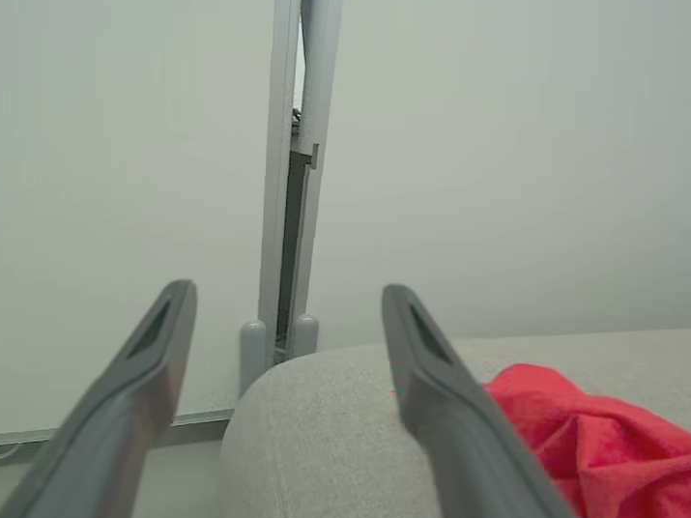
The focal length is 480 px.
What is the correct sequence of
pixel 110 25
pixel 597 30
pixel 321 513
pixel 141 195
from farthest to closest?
pixel 597 30, pixel 141 195, pixel 110 25, pixel 321 513

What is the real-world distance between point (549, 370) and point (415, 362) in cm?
25.4

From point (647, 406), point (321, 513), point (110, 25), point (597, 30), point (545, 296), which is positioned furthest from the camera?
point (545, 296)

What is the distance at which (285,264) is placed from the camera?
0.69m

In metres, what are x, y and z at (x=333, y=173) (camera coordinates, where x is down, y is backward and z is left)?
(-0.117, -0.654, 0.018)

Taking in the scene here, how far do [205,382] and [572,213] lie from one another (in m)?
0.66

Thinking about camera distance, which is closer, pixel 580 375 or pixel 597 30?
pixel 580 375

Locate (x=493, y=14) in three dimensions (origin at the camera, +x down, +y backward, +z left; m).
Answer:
(-0.318, -0.641, -0.191)

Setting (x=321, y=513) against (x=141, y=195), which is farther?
(x=141, y=195)

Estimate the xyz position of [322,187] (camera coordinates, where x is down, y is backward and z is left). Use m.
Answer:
(-0.098, -0.657, 0.034)

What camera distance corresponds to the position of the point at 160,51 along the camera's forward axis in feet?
1.69

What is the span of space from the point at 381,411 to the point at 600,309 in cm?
75.1

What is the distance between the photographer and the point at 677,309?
104.1cm

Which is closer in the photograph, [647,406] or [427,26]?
[647,406]

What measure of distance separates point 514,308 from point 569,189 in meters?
0.22

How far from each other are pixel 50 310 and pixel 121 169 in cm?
21.3

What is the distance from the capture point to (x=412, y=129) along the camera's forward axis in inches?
26.29

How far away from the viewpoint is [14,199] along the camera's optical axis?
1.686ft

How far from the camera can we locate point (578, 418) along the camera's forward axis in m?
0.23

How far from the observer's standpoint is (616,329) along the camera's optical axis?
996 millimetres

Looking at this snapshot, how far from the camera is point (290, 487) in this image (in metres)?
0.31

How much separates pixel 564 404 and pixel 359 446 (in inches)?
5.70

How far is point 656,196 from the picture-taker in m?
0.88
